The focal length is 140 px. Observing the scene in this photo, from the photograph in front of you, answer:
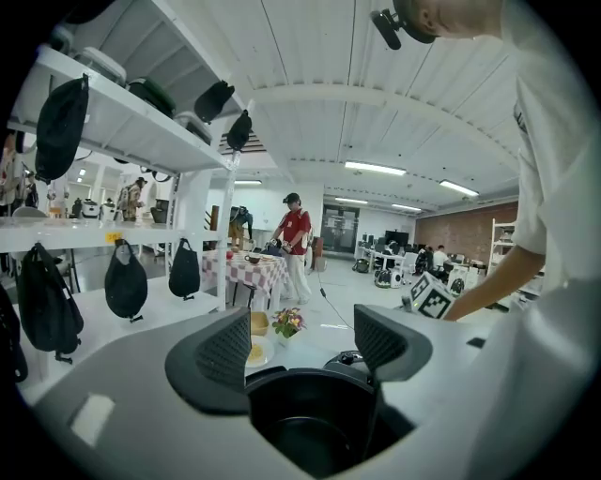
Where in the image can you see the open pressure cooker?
(311, 431)

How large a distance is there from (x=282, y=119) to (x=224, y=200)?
209.7 cm

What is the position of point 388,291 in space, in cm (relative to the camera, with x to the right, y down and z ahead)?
(196.4, 123.4, 286.6)

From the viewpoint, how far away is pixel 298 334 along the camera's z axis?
52.7 centimetres

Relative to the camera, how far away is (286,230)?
2086mm

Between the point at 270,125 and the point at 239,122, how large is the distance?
1.927 meters

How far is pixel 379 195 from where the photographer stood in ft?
14.411

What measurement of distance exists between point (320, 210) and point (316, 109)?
2.943m

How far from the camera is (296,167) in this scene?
364.9cm

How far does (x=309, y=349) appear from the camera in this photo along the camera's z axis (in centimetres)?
45.3

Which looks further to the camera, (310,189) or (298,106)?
(310,189)

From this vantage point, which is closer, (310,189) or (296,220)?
(296,220)

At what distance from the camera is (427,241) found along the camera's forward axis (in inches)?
161.38

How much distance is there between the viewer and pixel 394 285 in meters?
3.064

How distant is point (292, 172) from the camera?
13.126 ft

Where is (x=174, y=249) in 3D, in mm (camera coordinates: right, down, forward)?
(-1058, 102, 935)

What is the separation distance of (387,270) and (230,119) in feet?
18.305

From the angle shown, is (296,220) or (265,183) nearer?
(296,220)
